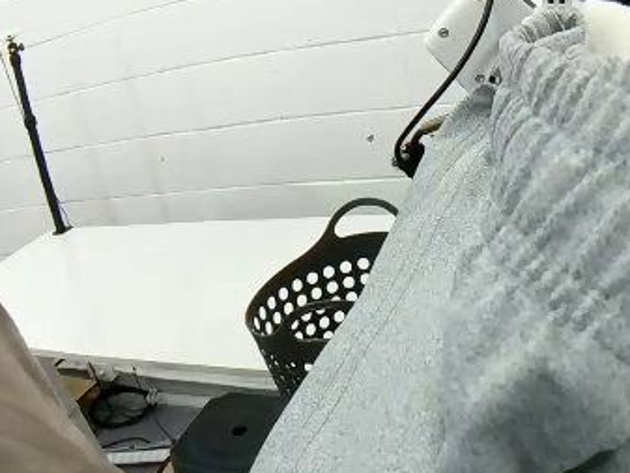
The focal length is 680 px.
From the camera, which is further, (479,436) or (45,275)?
(45,275)

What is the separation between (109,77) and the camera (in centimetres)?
192.2

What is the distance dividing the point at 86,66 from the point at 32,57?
0.744 feet

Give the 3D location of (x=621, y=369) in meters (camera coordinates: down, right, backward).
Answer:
(0.022, 0.051, -0.104)

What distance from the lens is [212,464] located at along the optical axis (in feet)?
4.052

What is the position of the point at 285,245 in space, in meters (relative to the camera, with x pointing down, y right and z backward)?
(0.018, -0.061, -1.367)

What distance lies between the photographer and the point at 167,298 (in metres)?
1.253

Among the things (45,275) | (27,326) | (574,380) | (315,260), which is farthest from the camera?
(45,275)

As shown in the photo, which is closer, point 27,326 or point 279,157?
point 27,326

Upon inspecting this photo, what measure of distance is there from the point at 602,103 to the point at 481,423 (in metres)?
0.061

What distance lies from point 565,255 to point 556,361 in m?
0.019

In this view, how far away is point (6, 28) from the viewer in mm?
1974

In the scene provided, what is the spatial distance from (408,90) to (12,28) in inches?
50.68

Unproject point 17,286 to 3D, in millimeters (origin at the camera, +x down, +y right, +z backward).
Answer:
(103, -693, -1471)

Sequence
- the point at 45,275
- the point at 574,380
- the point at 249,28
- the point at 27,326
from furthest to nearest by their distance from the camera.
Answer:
the point at 249,28 → the point at 45,275 → the point at 27,326 → the point at 574,380

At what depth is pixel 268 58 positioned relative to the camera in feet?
5.692

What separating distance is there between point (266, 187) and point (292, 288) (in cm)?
114.6

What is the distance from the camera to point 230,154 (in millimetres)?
1889

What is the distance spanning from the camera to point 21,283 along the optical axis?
149.5 cm

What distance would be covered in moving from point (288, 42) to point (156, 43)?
0.401 m

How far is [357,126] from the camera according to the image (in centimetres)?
172.9

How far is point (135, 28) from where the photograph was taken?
5.994ft
